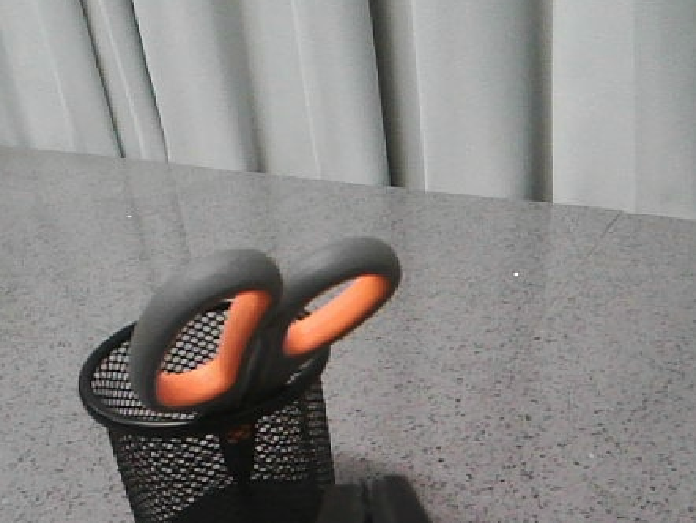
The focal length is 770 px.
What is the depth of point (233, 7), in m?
0.740
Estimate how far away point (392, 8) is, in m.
0.663
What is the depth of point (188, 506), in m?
0.262
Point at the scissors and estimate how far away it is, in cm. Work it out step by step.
Pixel: (268, 337)
Endpoints: (131, 359), (399, 277)
Span in the image = sqrt((399 - 131)^2 + (359 - 277)^2) = 280 px
True span: about 7.6 cm
Distance from the camera = focal length * true span / span in the image = 770 * 7.6 / 280 = 20.9 cm
